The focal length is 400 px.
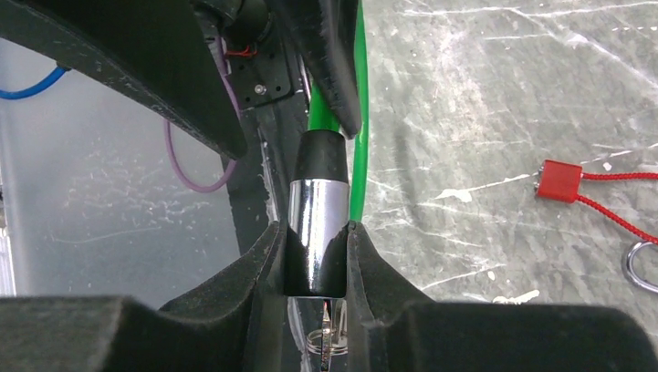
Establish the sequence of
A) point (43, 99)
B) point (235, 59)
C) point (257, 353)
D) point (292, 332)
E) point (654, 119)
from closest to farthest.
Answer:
point (257, 353)
point (654, 119)
point (292, 332)
point (235, 59)
point (43, 99)

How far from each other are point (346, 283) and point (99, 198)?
0.516m

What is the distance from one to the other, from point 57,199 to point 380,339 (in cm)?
64.6

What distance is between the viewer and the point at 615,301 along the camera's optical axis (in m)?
0.345

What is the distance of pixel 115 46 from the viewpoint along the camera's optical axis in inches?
4.13

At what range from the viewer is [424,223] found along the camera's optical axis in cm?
40.0

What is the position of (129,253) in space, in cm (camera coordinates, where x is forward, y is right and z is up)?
(51.5, -25.9, -8.7)

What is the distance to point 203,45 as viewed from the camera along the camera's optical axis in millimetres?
145

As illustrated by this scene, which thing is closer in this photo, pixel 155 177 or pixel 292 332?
pixel 292 332

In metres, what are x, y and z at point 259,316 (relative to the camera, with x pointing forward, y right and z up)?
(0.085, -0.015, -0.028)

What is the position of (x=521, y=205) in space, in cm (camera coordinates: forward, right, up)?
(37.2, 18.3, -1.9)

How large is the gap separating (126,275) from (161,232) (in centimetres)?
7.9

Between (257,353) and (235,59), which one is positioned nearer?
(257,353)

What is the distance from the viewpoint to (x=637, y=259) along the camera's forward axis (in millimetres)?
340

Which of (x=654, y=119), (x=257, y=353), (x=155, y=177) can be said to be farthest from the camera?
(x=155, y=177)

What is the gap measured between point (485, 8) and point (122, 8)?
0.374 metres

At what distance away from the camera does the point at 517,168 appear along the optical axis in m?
0.374

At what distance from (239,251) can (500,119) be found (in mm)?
315

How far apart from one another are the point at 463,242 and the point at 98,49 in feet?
1.167

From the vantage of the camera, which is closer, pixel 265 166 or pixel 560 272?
pixel 560 272

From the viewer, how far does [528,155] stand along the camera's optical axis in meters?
0.372

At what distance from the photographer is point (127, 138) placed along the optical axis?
52.4 centimetres

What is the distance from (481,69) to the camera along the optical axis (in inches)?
15.27
